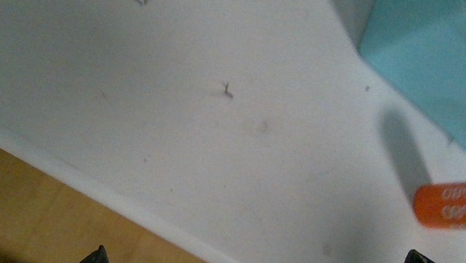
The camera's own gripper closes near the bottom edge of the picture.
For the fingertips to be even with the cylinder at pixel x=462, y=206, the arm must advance 18.2 cm.
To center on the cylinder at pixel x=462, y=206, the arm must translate right.
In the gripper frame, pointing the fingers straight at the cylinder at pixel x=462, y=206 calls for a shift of 20.8 cm to the right and 11.0 cm down.
